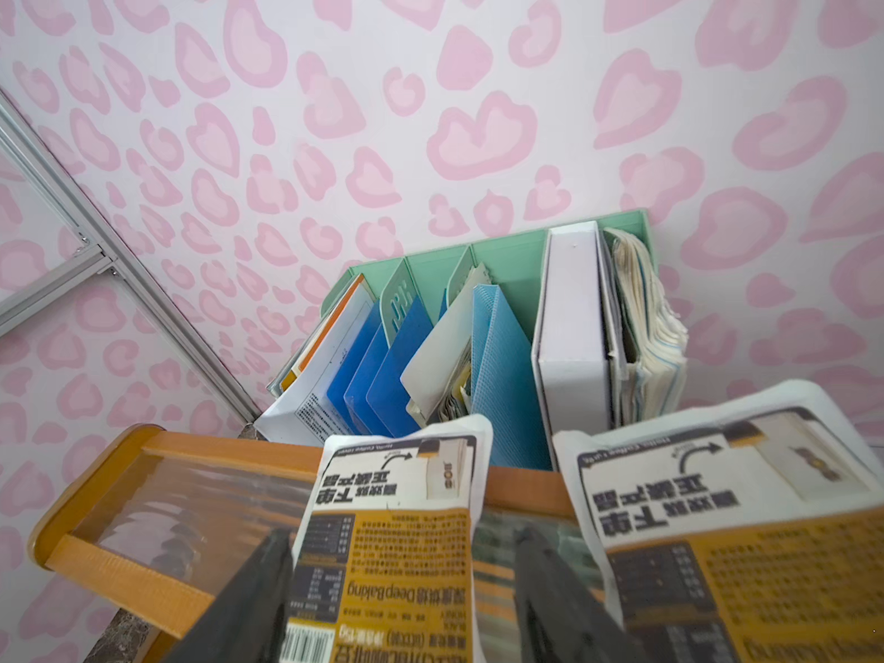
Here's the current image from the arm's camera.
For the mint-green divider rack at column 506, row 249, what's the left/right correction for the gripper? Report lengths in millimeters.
109 mm right.
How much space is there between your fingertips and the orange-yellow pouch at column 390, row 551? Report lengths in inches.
2.6 in.
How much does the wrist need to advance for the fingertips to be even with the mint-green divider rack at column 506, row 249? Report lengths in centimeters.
33.2 cm.
